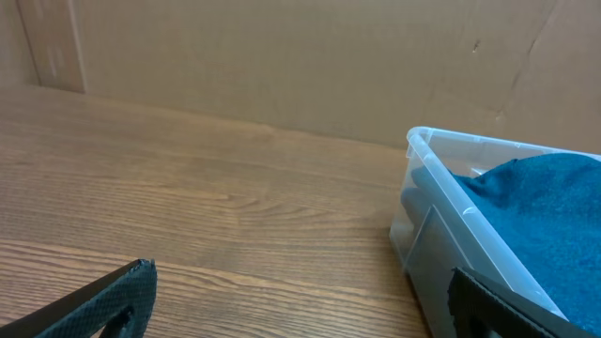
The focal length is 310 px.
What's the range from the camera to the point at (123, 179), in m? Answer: Approximately 0.390 m.
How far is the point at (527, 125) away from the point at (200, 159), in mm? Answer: About 631 mm.
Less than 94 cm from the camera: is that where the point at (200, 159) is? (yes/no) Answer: Yes.
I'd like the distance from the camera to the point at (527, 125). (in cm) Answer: Around 61.0 cm.
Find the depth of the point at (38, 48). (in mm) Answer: About 569 mm from the camera.
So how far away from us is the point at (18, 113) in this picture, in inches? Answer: I'd estimate 19.4 in.
